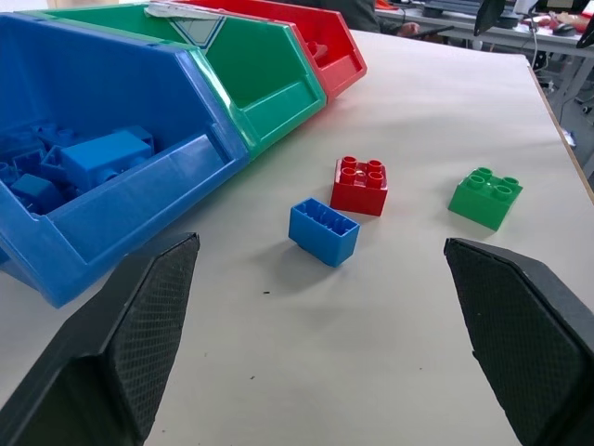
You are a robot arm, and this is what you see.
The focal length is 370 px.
Query: Is the distance from the camera to the surface at (142, 405) greater than the distance to the surface at (408, 382)?
Result: No.
Query: What's the z-distance of the surface at (327, 175) from the camera? Use cm.
Result: Approximately 24.8 cm.
Query: Say which is more distant from the camera: the surface at (467, 260) or the surface at (186, 113).
Result: The surface at (186, 113).
Query: What's the distance to the surface at (343, 332) from the camera position? Use cm.
Result: Approximately 14.8 cm.
Query: Along the viewing direction, how far away is the surface at (163, 202)? Use cm.
Result: Approximately 15.3 cm.
